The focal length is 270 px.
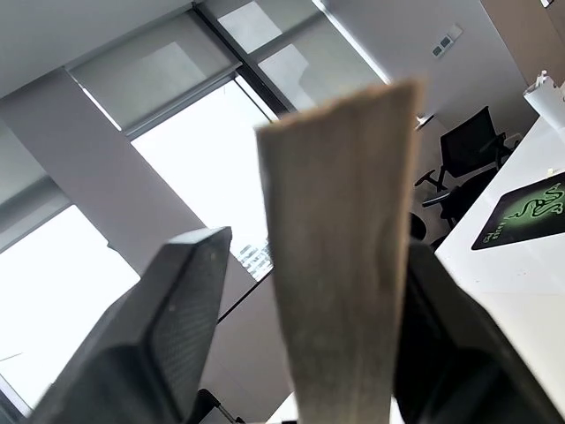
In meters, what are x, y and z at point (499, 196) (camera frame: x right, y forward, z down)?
(0.662, 0.837, -0.087)

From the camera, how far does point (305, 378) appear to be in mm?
74

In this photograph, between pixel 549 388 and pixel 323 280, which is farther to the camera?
pixel 549 388

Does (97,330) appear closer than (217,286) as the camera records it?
Yes

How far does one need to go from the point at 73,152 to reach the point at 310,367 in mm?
1977

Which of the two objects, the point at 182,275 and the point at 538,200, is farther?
the point at 538,200

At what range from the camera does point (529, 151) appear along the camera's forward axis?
922 mm

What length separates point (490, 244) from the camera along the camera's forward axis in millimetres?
679

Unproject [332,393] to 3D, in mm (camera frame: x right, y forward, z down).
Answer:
(13, 74, 47)

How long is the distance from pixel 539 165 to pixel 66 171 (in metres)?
2.15

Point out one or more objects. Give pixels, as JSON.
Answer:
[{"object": "wooden plank", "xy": [341, 265]}]

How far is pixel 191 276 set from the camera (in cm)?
7.0

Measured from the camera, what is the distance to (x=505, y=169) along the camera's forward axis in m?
0.95

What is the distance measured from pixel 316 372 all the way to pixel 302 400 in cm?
1.2

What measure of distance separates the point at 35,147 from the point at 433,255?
2.08 meters

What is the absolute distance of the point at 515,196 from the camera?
770 millimetres

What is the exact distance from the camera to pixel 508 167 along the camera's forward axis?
0.94m

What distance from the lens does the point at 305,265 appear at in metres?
0.06
